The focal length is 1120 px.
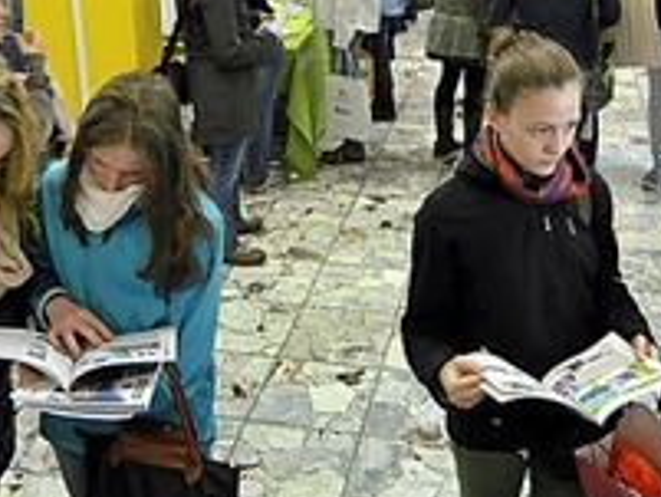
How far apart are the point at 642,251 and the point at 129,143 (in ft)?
12.3

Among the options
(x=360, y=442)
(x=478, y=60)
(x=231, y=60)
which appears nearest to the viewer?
(x=360, y=442)

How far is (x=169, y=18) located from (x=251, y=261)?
1.33m

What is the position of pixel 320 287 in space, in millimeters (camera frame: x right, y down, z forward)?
(-32, 188, 5273)

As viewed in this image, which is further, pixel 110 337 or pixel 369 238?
pixel 369 238

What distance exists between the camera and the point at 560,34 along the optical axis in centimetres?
551

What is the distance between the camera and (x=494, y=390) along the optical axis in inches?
80.6

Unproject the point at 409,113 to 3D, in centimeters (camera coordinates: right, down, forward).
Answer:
(57, -94, 796)

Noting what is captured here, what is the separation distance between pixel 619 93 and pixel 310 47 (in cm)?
312

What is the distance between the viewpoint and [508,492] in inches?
100.0

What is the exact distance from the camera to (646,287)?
5136 millimetres

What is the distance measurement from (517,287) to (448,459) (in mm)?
1702

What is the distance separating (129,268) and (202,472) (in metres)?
0.45

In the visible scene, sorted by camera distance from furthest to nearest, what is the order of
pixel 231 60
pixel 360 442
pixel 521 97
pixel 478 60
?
pixel 478 60
pixel 231 60
pixel 360 442
pixel 521 97

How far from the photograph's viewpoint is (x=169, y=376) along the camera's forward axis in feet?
7.65

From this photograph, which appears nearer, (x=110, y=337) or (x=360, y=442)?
(x=110, y=337)

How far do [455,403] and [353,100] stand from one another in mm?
4695

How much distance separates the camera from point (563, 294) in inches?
91.7

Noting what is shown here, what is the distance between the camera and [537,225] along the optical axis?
2292 mm

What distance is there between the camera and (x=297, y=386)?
4397mm

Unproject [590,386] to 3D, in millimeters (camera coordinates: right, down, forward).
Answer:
(494, 261, 2076)

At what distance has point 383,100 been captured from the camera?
763 cm

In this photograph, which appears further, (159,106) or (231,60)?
(231,60)
